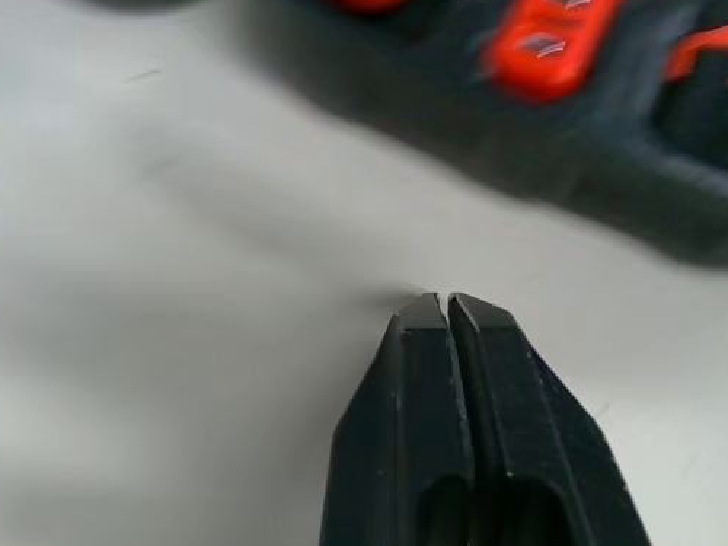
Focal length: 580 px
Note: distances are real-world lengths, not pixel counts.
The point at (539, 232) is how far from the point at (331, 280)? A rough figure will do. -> Roughly 4 cm.
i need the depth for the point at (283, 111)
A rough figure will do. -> Roughly 12 cm.
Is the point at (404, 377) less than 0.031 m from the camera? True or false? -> False.
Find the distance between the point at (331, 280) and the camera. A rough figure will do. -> Roughly 11 cm.
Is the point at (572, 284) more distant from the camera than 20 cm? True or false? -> False.
